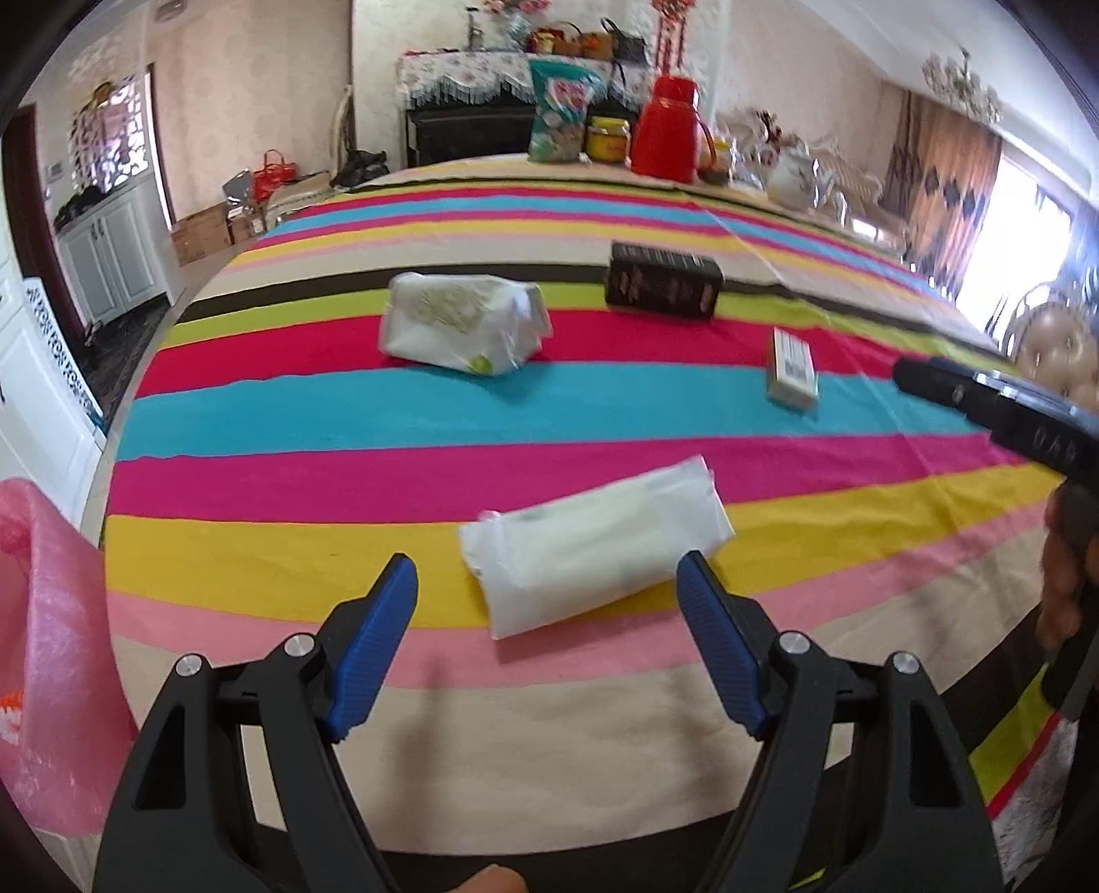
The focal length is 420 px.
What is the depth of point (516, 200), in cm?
49.0
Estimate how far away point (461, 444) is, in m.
0.20
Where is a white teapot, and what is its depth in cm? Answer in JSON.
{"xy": [799, 184], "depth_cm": 65.0}
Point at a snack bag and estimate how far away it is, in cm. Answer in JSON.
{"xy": [567, 88], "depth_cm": 60.1}
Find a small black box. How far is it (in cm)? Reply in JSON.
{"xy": [646, 277], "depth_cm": 28.0}
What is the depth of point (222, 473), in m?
0.17
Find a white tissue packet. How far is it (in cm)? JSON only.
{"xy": [558, 559], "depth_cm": 13.5}
